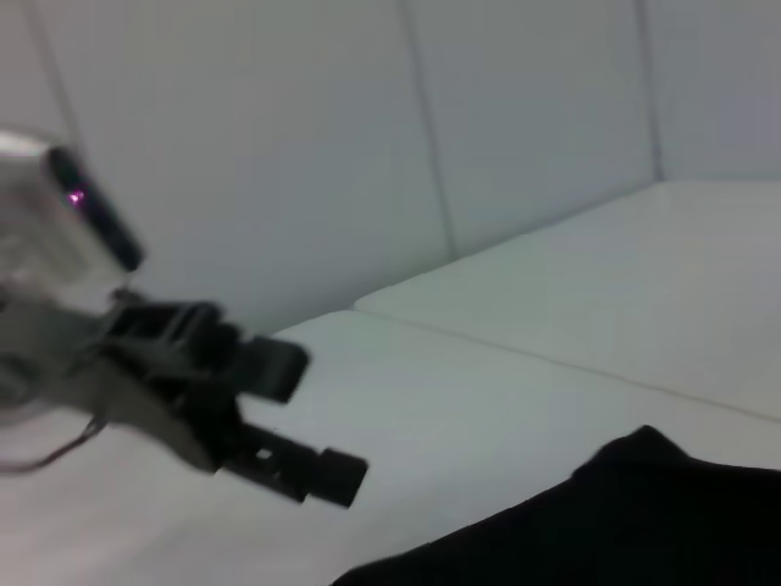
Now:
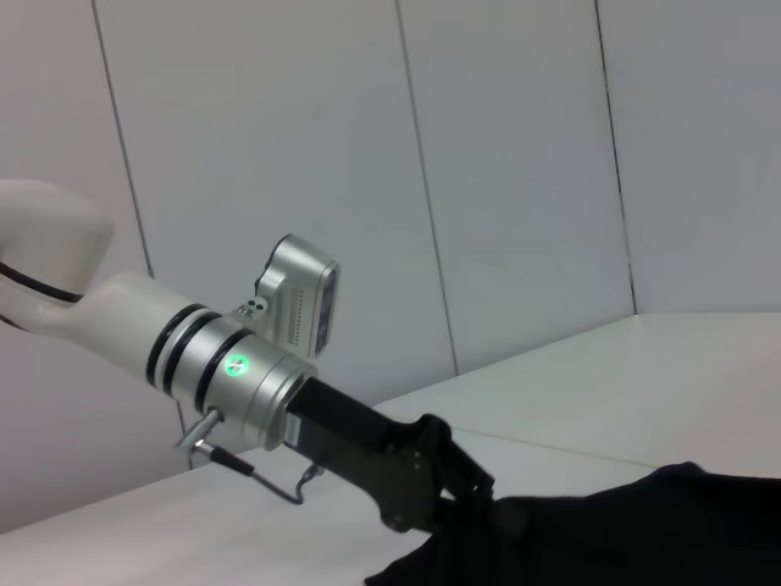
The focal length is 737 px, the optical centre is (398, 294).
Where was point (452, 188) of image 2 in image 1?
[445, 39]
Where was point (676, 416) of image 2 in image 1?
[702, 321]
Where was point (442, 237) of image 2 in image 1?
[434, 100]
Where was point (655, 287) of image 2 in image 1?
[682, 151]
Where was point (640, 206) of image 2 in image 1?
[669, 55]
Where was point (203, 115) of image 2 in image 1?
out of view
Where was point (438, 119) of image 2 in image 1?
out of view
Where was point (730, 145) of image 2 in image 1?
out of view
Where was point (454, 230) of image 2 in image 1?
[449, 91]
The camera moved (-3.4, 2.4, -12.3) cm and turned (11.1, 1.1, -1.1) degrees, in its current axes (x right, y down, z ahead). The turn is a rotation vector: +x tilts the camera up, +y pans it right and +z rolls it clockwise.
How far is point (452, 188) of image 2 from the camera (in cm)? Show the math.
Same point in image 1: (445, 39)
Lens distortion: small
Corrected for the turn = (445, 39) rotated by (-11.1, -1.1, 1.1) degrees = (432, 192)
Disparity in x = 432 - 452 = -20 px
Pixels from centre = 432 - 398 = 34 px
Depth = (focal length * move right - pixels from centre * move ahead) / disparity = (737 * (-3.4) - 34 * (-12.3)) / (-20) = (-2505.8 - (-418.2)) / (-20) = -2087.6 / (-20) = 104.4 cm
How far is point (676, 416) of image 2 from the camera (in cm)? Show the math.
Same point in image 1: (702, 321)
Lens distortion: small
Corrected for the turn = (702, 321) rotated by (-11.1, -1.1, 1.1) degrees = (692, 472)
Disparity in y = 472 - 416 = 56 px
Pixels from centre = 472 - 294 = 178 px
Depth = (focal length * move down - pixels from centre * move ahead) / disparity = (737 * 2.4 - 178 * (-12.3)) / 56 = (1768.8 - (-2189.4)) / 56 = 3958.2 / 56 = 70.7 cm
